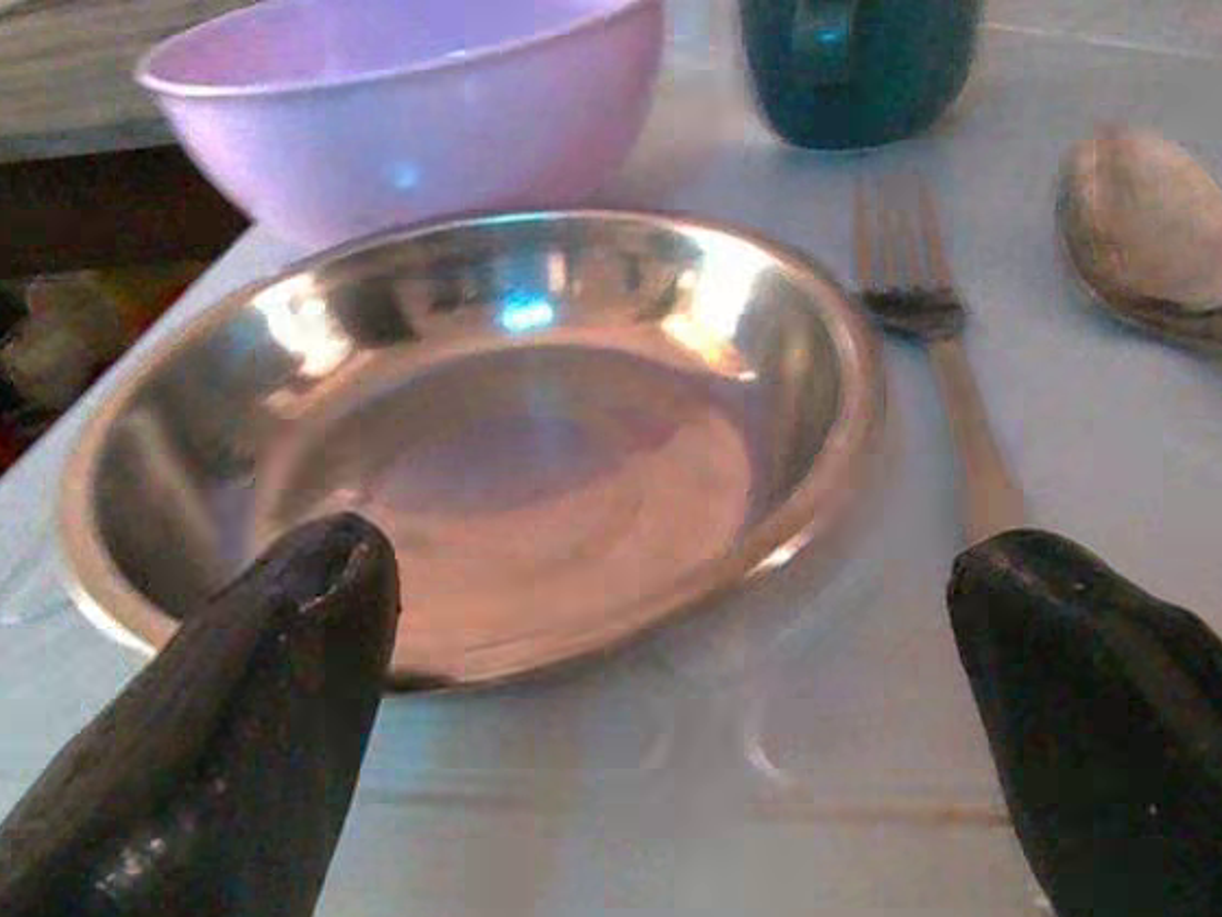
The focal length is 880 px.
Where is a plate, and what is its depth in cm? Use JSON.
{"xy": [476, 426], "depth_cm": 20.3}
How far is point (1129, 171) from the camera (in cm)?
21.5
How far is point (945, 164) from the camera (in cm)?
28.1
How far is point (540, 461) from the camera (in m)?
0.19
